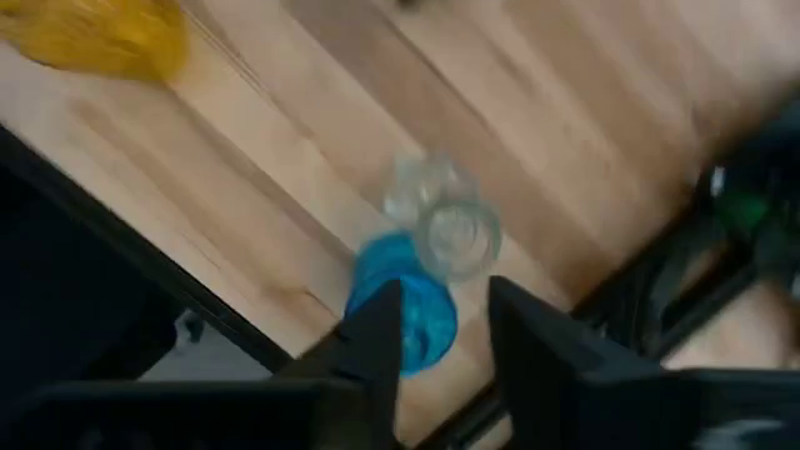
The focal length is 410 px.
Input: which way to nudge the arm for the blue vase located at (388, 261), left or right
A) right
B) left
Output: B
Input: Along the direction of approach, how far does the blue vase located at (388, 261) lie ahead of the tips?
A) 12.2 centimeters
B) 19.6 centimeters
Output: A
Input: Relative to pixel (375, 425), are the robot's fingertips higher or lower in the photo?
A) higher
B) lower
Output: A
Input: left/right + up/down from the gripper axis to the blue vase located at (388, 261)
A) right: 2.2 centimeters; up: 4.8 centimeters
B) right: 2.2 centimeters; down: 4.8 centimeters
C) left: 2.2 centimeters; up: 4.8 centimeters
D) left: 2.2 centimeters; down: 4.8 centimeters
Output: D
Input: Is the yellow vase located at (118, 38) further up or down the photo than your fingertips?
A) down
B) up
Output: B
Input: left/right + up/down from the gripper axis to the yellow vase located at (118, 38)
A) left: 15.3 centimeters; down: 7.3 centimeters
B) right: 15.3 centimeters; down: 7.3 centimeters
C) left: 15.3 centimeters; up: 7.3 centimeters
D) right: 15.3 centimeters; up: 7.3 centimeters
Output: C
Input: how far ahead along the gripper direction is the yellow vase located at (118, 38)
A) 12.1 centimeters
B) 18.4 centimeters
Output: A
